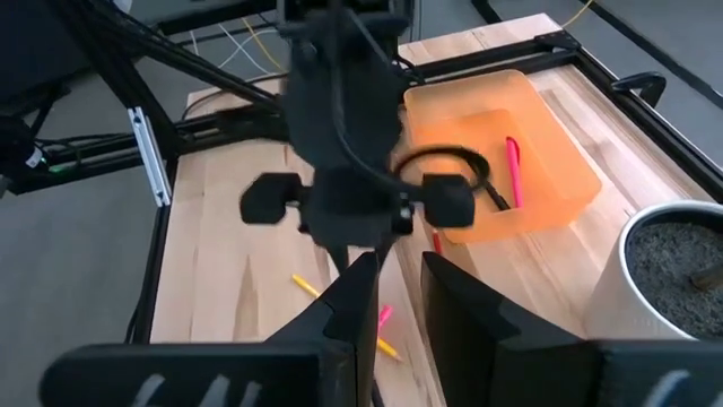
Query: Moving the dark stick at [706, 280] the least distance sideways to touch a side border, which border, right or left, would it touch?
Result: Right.
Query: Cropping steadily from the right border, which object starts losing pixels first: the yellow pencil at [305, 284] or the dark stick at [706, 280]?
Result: The dark stick.
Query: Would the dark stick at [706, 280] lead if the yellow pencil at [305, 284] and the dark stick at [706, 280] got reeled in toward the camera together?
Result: Yes.
